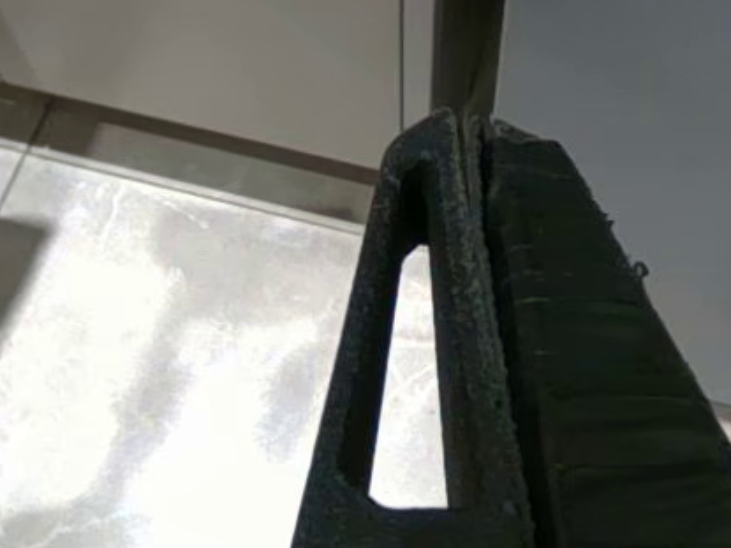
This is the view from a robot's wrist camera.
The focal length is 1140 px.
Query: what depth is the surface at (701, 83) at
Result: 49.9 cm
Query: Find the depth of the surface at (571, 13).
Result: 48.6 cm
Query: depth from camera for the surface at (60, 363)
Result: 90.5 cm
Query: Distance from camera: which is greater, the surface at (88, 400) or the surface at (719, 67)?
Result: the surface at (88, 400)
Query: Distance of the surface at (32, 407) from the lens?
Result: 89.3 cm
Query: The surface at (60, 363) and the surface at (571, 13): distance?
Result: 56.5 cm
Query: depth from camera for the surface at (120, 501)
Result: 86.7 cm
